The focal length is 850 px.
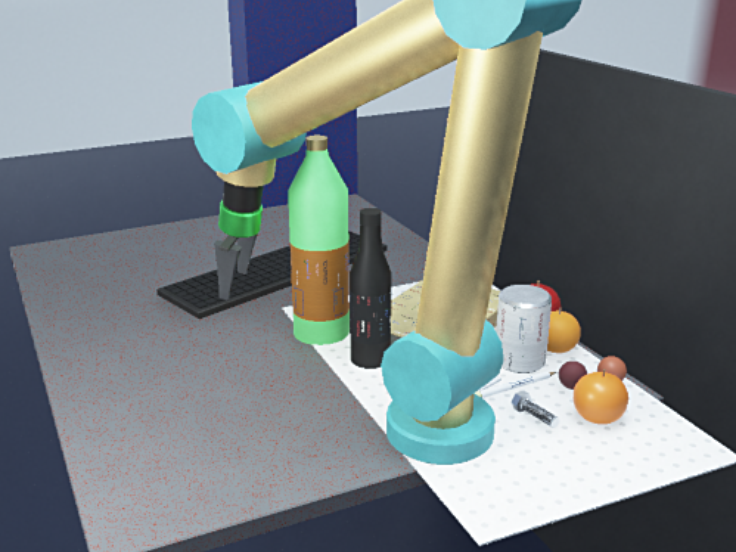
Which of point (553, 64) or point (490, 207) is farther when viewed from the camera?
point (553, 64)

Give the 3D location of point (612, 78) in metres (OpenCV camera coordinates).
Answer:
(0.438, -0.353, 1.550)

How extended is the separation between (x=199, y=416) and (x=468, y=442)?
1.182 feet

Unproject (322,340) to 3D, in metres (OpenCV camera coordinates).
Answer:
(-0.070, 0.098, 1.304)

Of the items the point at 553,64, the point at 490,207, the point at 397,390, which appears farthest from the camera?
the point at 553,64

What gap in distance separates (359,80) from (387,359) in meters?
0.33

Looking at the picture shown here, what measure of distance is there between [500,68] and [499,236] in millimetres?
191

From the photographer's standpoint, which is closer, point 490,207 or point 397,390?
point 490,207

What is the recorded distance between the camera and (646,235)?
154.0 centimetres

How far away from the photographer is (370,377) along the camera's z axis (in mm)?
1219

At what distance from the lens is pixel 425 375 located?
99.2 centimetres

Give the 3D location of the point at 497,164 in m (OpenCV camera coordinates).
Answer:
(0.133, -0.114, 0.882)

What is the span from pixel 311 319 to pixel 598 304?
2.208 feet

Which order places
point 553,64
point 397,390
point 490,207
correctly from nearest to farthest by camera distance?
point 490,207
point 397,390
point 553,64

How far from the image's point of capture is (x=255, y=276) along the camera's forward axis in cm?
151.3

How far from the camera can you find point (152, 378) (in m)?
1.22

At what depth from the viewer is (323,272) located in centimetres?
125.9

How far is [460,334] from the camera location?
3.214 feet

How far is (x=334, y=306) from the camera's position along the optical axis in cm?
128.7

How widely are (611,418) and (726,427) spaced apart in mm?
473

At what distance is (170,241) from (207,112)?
664 mm

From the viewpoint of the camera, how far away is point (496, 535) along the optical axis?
914 mm
